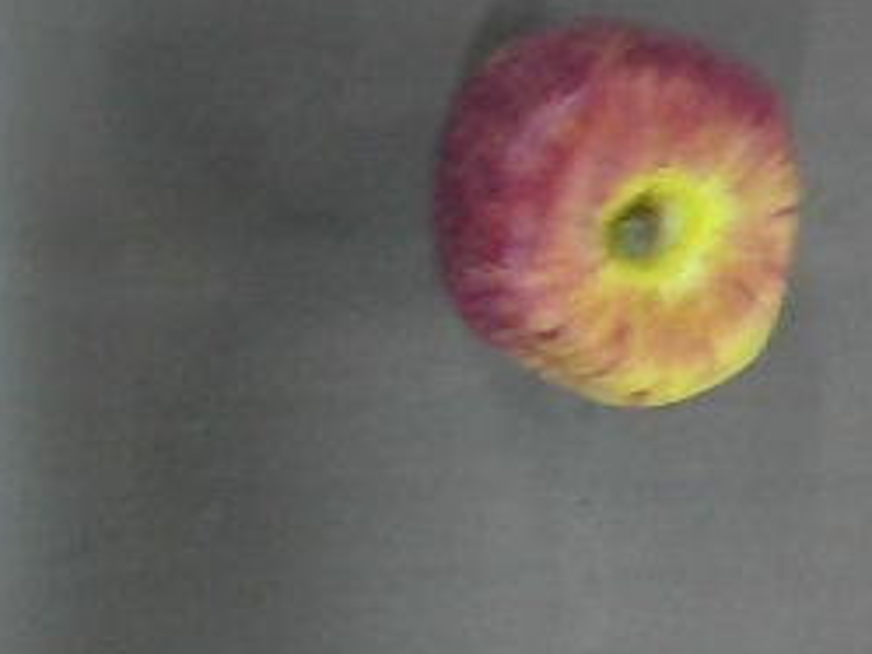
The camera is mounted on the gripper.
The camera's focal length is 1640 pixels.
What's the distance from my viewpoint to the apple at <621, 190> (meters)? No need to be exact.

0.26 m

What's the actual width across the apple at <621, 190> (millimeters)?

61 mm

